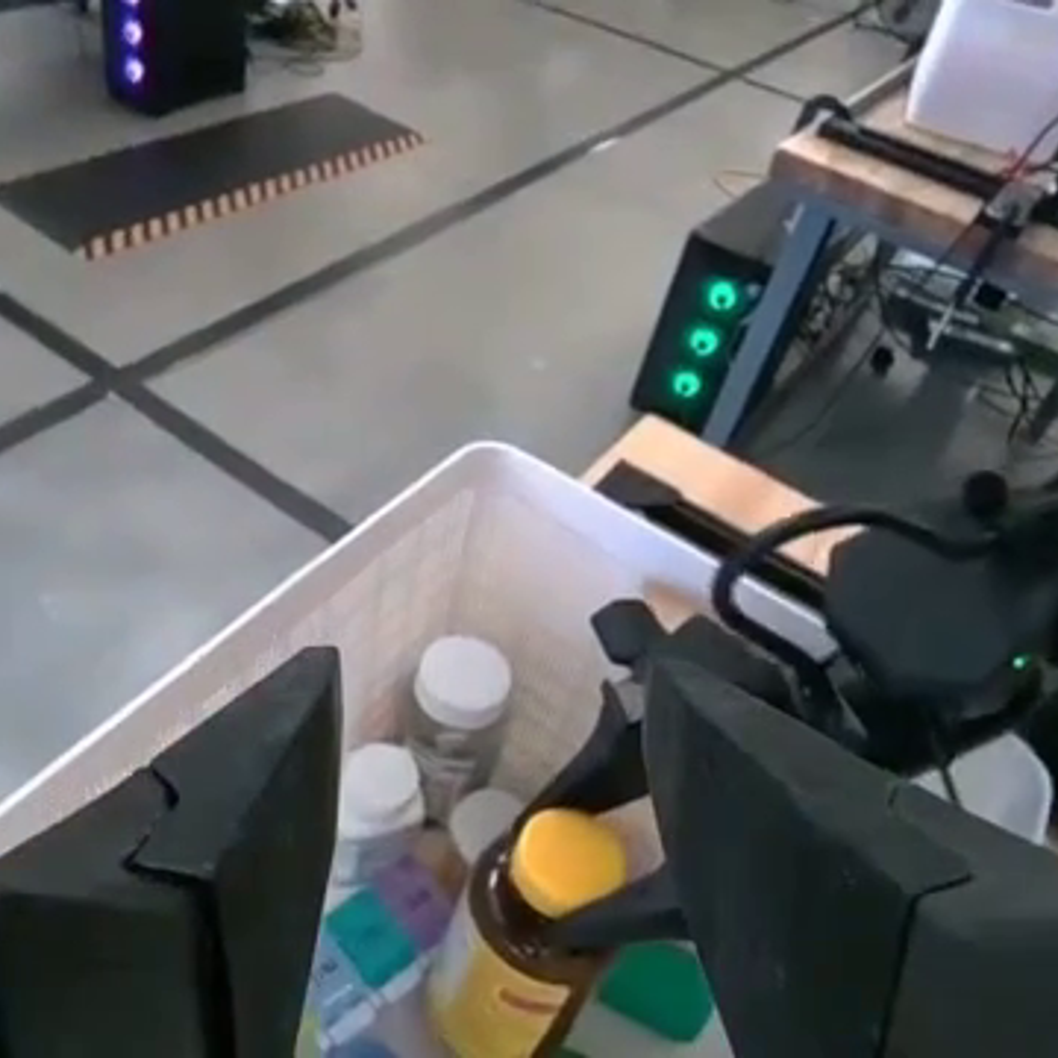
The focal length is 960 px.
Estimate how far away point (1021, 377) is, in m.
2.460
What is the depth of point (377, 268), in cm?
272.5
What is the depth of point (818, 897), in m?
0.072
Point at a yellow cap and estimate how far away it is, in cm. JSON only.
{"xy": [568, 850], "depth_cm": 39.7}
